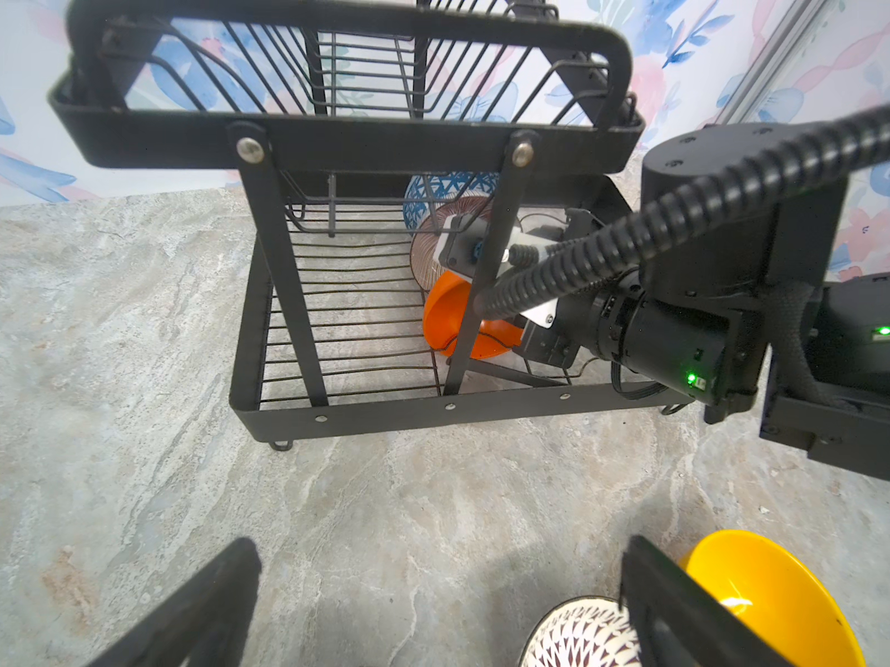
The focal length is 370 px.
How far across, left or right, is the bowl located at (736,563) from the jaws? right 0.216 m
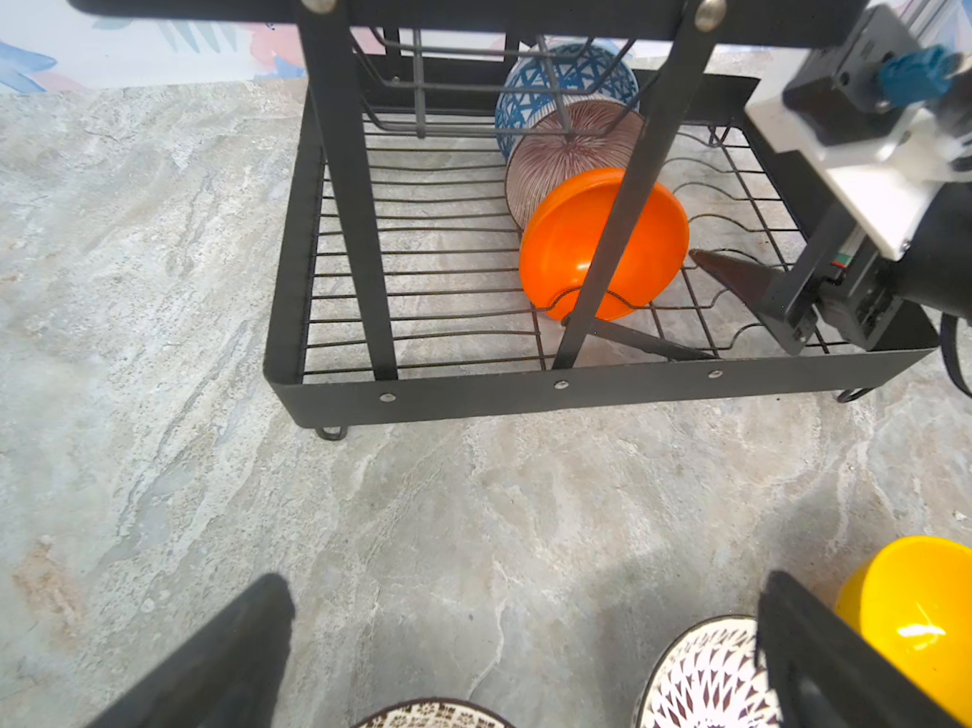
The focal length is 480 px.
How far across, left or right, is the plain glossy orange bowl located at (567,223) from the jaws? right 0.032 m
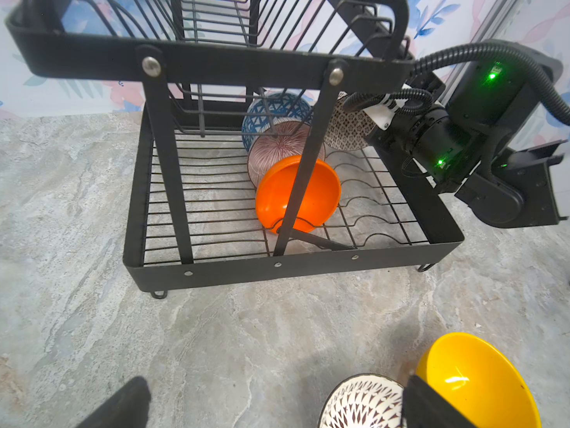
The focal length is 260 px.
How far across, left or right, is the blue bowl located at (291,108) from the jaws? right 0.026 m
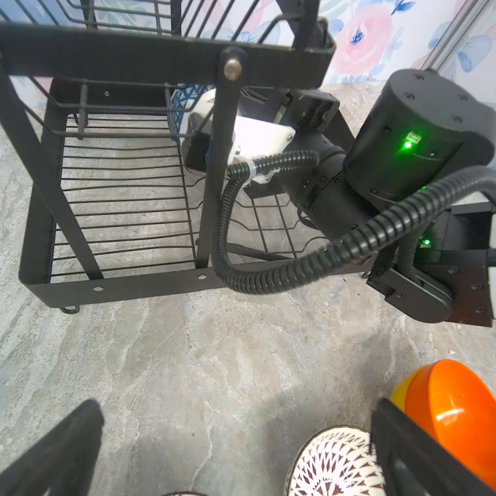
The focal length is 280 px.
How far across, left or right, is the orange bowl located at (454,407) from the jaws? right 0.223 m
